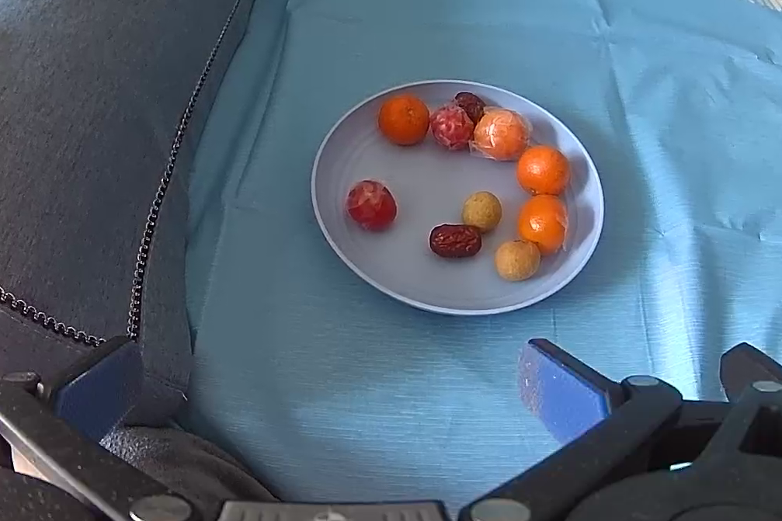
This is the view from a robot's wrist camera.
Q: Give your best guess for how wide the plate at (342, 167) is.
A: approximately 19.8 cm
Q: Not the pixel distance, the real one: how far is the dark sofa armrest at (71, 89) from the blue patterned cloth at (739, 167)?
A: approximately 49.3 cm
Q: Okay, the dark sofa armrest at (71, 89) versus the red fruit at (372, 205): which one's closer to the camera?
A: the dark sofa armrest
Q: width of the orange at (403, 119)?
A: approximately 3.7 cm
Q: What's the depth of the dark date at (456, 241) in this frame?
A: approximately 35.6 cm
